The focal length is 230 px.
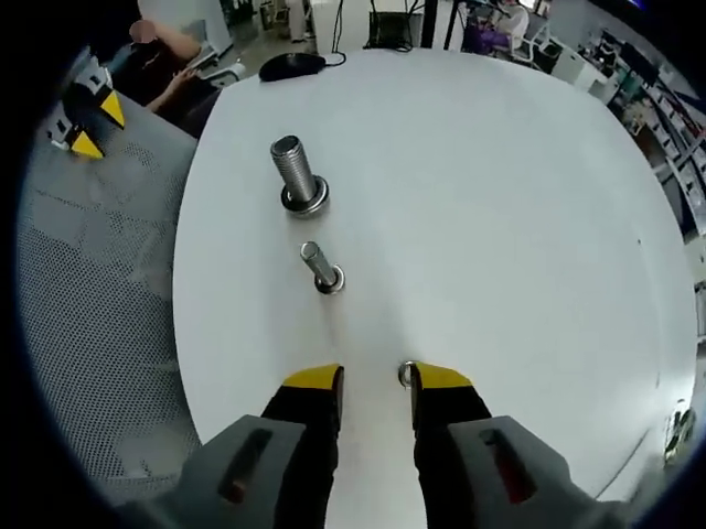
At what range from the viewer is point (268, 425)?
0.183 feet

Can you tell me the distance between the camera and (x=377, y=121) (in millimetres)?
218

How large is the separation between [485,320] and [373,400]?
0.10 metres

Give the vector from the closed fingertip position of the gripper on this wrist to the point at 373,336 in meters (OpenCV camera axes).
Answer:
(-0.006, -0.008, 0.020)

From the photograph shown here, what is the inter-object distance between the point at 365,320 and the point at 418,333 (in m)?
0.04

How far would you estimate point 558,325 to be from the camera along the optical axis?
0.14 metres

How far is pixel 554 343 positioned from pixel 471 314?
87 millimetres

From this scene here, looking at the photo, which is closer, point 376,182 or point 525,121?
point 376,182

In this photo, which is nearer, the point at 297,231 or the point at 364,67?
the point at 297,231

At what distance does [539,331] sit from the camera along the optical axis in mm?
141

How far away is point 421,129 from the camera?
212 mm

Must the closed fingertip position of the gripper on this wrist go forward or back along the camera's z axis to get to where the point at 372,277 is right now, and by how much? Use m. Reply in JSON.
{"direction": "forward", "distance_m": 0.033}

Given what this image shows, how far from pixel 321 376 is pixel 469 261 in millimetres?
130

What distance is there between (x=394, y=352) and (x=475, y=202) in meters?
0.14

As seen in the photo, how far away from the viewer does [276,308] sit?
0.15 metres

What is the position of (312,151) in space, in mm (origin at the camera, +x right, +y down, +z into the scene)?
(-52, -110, 204)

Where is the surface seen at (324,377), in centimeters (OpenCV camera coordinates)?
(-1.8, 5.0, 9.3)

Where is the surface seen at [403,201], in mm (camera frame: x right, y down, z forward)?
(30, -51, 181)

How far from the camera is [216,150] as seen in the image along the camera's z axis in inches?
8.62

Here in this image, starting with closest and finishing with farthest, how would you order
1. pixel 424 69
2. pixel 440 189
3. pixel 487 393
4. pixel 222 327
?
pixel 487 393
pixel 222 327
pixel 440 189
pixel 424 69

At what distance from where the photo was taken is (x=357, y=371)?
0.14 metres

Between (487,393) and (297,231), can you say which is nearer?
(487,393)

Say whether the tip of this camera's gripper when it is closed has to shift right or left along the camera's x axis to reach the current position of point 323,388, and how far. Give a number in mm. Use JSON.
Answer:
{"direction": "left", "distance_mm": 29}

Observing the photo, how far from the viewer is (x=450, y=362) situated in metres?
0.14

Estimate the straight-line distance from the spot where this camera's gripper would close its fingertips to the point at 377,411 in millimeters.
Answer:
41

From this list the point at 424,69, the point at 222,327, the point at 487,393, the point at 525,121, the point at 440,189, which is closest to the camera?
the point at 487,393

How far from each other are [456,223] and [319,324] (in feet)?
0.42
